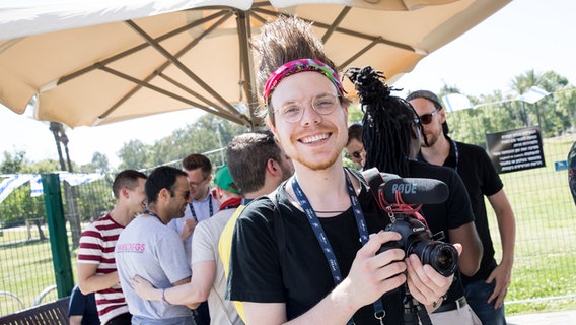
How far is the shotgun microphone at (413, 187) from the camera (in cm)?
149.1
